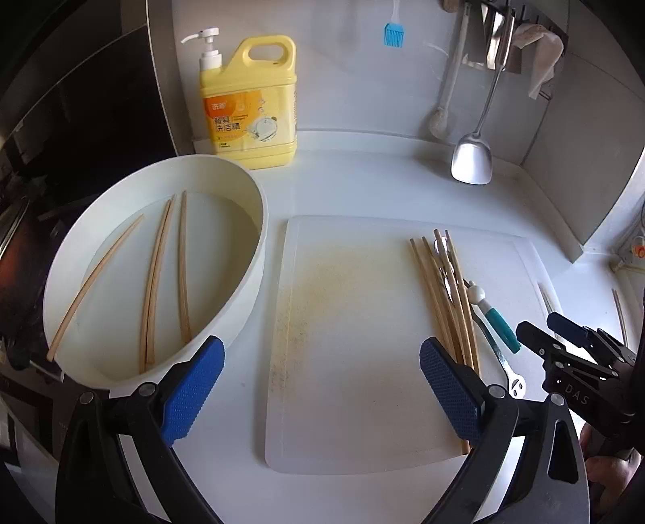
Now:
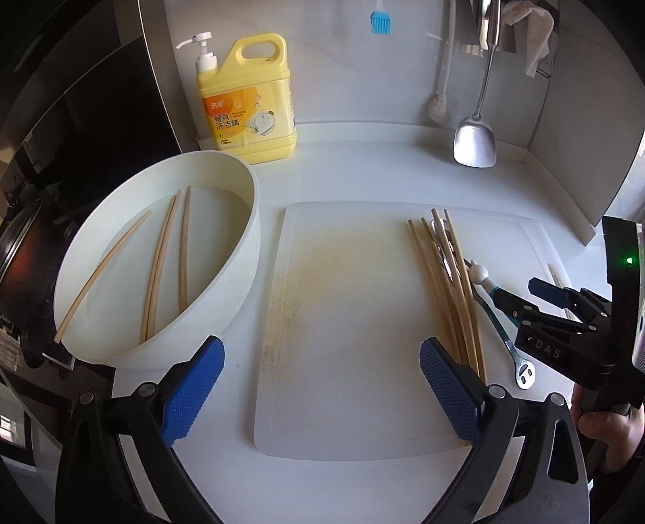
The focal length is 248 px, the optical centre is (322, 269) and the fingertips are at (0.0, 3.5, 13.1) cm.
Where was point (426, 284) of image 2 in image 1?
[428, 305]
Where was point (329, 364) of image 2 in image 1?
[337, 383]
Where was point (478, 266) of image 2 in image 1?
[476, 286]
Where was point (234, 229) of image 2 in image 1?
[235, 240]
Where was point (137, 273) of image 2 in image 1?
[131, 284]
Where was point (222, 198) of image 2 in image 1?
[220, 205]
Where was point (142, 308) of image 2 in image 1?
[140, 323]
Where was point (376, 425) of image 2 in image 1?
[381, 439]
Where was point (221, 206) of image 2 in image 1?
[219, 214]
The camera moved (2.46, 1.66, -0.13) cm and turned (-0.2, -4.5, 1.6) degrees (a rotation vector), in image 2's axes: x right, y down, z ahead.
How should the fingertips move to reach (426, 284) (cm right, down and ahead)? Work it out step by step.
Match in image 1: (428, 305)
Lens distortion: small
With the camera's turn undone = (428, 305) rotated by (0.2, 4.5, -1.6) degrees = (453, 302)
Disparity in x = 453 - 426 = 27 px
Pixels from centre = 453 - 322 = 131 px
Depth = (focal length · move right - pixels from centre · move ahead) / disparity = (248 · 2.46 - 131 · (-0.13)) / 27 = (610.08 - (-17.03)) / 27 = 627.11 / 27 = 23.2 cm
Right of the camera ≈ 10.4 cm
Down from the camera ≈ 1.5 cm
From the fingertips = (right, down, depth) - fingertips = (10.4, 1.5, 23.2) - (0.0, 3.5, 13.1) = (10.4, -2.0, 10.1) cm
Between the fingers? no
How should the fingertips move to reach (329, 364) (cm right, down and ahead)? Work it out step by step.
Match in image 1: (337, 383)
Lens distortion: small
With the camera's turn undone = (337, 383) rotated by (0.2, 4.5, -1.6) degrees = (360, 382)
Disparity in x = 360 - 329 = 31 px
Pixels from centre = 360 - 322 = 38 px
Depth = (focal length · move right - pixels from centre · move ahead) / disparity = (248 · 2.46 - 38 · (-0.13)) / 31 = (610.08 - (-4.94)) / 31 = 615.02 / 31 = 19.8 cm
Right of the camera ≈ 0.6 cm
Down from the camera ≈ 7.9 cm
From the fingertips = (right, down, depth) - fingertips = (0.6, 7.9, 19.8) - (0.0, 3.5, 13.1) = (0.6, 4.4, 6.7) cm
Between the fingers? no
